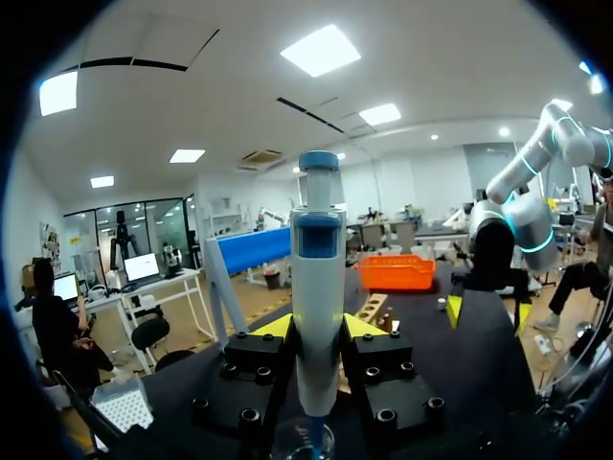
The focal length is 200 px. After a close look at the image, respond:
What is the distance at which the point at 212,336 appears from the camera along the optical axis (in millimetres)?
1688

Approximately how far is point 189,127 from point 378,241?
402.7 centimetres

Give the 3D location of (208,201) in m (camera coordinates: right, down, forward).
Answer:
(-2.592, -0.918, 4.337)

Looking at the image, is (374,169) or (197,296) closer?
(197,296)

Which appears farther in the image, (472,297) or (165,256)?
(165,256)

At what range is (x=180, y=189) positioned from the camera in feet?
15.954

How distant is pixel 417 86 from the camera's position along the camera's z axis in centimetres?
188.6

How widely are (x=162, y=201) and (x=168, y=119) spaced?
12.072ft

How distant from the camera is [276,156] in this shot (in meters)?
4.326

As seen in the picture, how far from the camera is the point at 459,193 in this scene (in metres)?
4.217

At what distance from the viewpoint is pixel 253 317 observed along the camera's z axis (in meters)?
2.240

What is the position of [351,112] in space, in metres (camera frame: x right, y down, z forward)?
(0.540, -1.990, 2.701)

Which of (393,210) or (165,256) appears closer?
(165,256)

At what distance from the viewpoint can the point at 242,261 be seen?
37.1 cm

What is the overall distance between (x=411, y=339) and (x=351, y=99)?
2.907 meters

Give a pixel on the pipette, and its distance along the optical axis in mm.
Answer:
[317, 288], 90 mm

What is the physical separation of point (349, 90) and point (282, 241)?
8.377 feet

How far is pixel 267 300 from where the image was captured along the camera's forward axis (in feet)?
9.021
